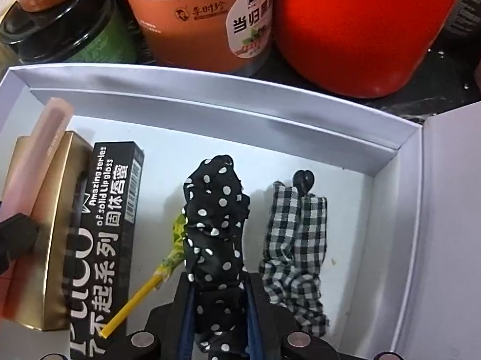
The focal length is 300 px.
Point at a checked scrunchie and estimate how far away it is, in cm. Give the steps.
Pixel: (295, 255)
Edges: (262, 254), (325, 253)
Size in pixels = √((325 - 262)² + (254 - 253)²) = 63 px
Real size ≈ 2.8 cm
Distance = focal length × real size / size in pixels = 300 × 2.8 / 63 = 13.3 cm
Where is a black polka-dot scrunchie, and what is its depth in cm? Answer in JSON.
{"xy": [217, 230], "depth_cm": 10.4}
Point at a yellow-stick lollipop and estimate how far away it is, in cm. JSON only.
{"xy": [154, 284], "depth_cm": 12.7}
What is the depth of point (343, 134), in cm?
12.5
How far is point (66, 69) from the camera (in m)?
0.131
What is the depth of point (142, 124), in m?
0.174
